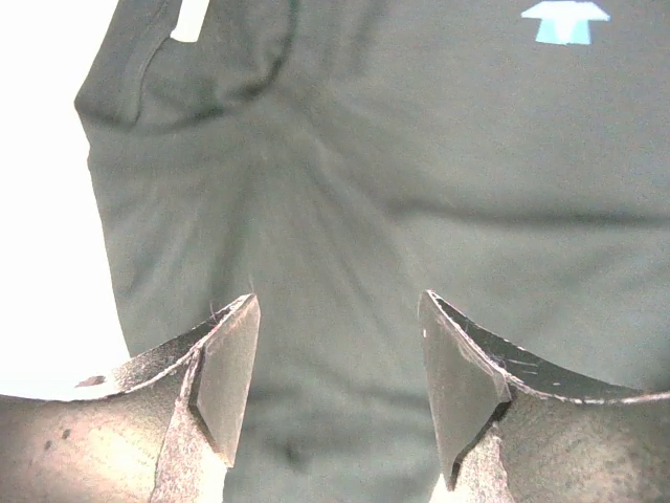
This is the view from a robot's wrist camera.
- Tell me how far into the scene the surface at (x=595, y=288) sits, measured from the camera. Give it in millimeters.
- 383 millimeters.
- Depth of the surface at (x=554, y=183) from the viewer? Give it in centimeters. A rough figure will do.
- 33 centimeters.
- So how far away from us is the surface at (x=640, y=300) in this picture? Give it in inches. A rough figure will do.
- 16 inches.
